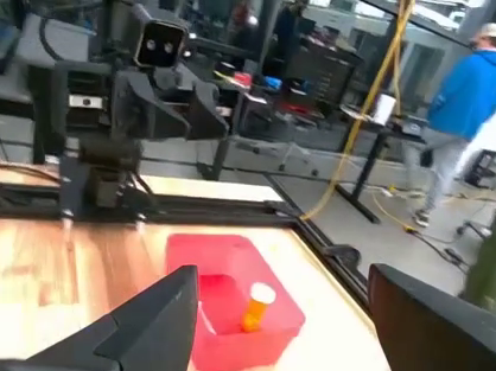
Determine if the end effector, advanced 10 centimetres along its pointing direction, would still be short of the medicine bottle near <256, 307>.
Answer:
Yes
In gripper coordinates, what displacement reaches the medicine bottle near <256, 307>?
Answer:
Left: 0.6 centimetres / down: 21.0 centimetres / forward: 29.7 centimetres
